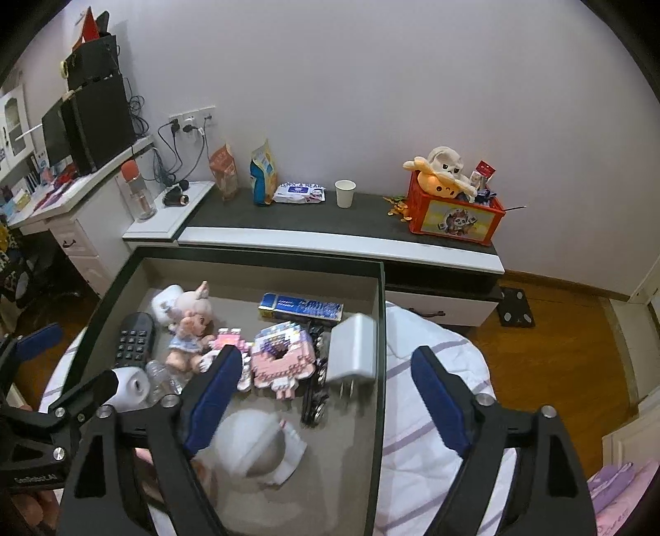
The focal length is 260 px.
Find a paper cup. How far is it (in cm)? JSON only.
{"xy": [345, 189], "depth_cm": 86.6}
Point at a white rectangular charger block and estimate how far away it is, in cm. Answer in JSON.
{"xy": [351, 358], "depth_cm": 18.1}
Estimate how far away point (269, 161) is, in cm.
89.4
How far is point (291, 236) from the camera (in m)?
0.813
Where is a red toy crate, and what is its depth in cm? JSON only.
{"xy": [441, 216], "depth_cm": 76.8}
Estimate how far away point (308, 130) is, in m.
0.826
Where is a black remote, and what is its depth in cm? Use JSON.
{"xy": [136, 337], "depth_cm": 20.5}
